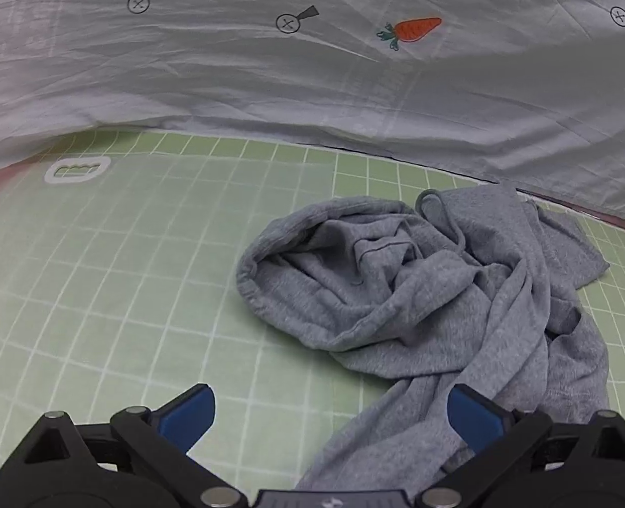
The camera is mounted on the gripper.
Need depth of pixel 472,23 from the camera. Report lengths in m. 0.346 m
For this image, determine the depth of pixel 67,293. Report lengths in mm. 290 mm
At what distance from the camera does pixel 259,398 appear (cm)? 24.9 cm
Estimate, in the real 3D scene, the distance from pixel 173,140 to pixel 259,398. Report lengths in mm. 359 mm
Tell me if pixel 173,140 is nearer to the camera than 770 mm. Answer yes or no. Yes
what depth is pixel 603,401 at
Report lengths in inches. 9.1 in
